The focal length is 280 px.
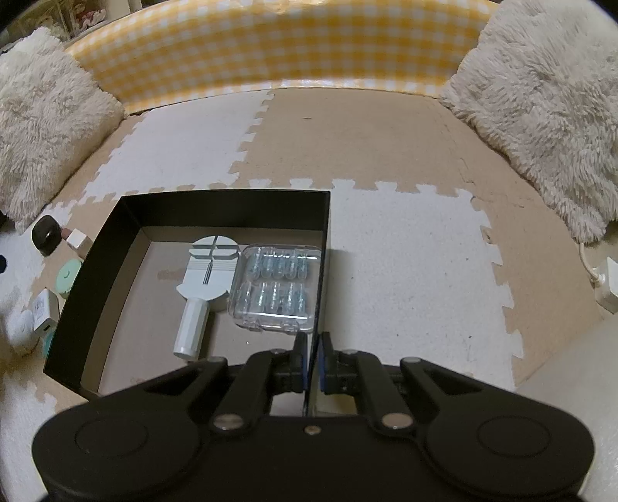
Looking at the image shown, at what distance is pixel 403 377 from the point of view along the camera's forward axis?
0.09 m

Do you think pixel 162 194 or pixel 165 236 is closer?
pixel 162 194

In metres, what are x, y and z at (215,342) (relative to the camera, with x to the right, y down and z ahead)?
(-0.079, 0.059, 0.214)

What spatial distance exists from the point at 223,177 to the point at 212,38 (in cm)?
30.2

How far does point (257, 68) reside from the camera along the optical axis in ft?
1.43

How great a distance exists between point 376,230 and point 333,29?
1.196ft

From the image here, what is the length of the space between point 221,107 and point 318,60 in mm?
196

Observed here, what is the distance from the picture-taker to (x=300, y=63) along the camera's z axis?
0.42 m

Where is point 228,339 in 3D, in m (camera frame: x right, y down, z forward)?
(-0.068, 0.056, 0.215)

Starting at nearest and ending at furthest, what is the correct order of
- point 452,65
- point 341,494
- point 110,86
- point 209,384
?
point 341,494, point 209,384, point 452,65, point 110,86

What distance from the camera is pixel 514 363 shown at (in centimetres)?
19.0

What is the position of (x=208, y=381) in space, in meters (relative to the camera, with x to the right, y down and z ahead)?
(-0.031, 0.033, 0.076)

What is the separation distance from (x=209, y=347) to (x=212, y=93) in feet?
1.68

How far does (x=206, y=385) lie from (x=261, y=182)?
0.28 meters

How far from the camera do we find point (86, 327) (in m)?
0.18

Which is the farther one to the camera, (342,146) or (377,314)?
(342,146)

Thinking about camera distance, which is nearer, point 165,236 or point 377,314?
point 377,314

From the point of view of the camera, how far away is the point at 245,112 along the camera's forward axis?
42.4 centimetres

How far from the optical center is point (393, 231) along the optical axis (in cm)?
27.0

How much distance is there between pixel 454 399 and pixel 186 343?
0.18 m

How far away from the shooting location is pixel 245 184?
318 mm

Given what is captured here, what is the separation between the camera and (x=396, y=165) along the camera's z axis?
0.32 meters

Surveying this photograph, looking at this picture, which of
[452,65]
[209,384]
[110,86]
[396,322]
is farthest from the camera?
[110,86]
